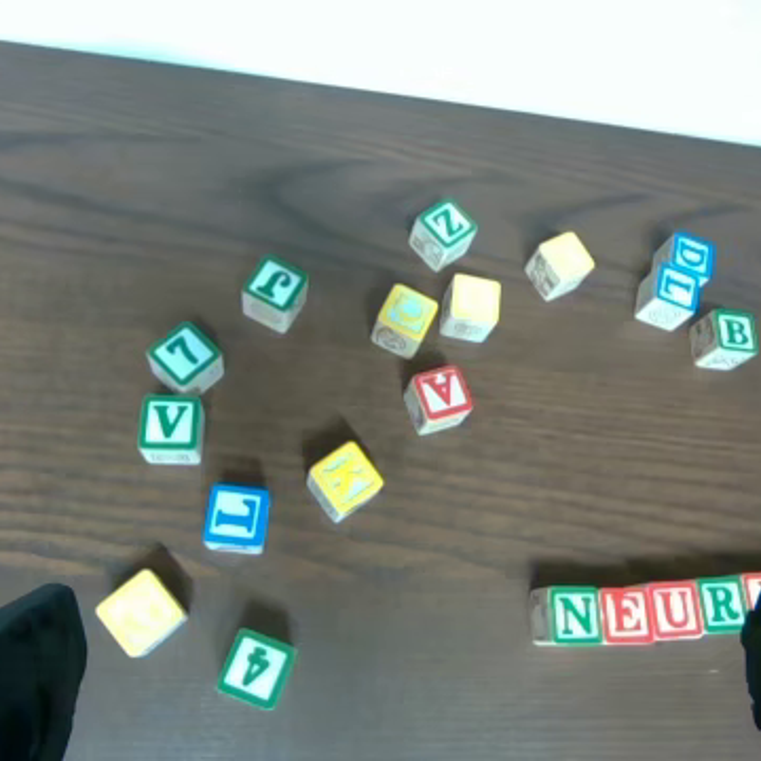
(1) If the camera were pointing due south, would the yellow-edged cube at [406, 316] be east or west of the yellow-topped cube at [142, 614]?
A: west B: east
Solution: A: west
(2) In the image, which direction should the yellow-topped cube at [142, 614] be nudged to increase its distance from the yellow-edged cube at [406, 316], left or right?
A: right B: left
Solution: B: left
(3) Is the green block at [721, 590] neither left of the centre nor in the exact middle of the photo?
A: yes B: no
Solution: A: yes
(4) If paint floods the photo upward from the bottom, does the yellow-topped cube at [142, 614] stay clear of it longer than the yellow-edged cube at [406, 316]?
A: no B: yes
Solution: A: no
